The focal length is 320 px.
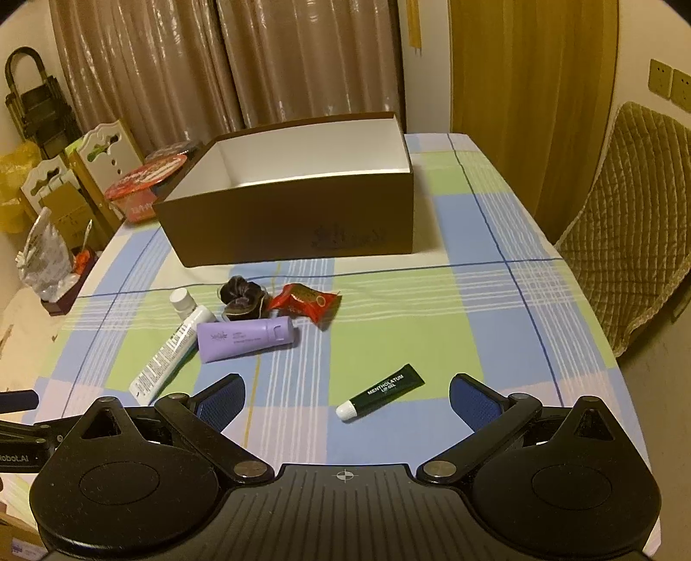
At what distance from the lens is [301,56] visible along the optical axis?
120.9cm

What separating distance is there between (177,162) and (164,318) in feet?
1.123

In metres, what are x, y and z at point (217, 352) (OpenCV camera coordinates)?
(-0.138, 0.058, 0.325)

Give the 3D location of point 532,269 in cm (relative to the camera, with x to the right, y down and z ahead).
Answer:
(23.8, -3.7, 36.0)

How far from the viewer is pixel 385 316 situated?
0.345 metres

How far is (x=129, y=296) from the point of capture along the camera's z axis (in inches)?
16.82

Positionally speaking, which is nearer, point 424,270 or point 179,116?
point 424,270

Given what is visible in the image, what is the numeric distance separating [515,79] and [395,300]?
0.673m

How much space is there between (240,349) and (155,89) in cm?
169.0

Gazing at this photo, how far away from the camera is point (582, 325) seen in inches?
11.54

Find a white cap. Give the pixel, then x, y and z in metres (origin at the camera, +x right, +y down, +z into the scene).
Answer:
[346,411], at (0.001, 0.095, 0.263)

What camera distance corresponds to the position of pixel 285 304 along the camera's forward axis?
13.50 inches

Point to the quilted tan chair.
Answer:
(635, 224)

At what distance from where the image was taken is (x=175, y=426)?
7.2 cm

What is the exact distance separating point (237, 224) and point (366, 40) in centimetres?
130.6

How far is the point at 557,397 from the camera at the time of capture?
0.248 metres

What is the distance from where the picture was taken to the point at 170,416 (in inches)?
2.95

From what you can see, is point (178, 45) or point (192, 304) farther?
point (178, 45)

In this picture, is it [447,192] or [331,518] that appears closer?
[331,518]
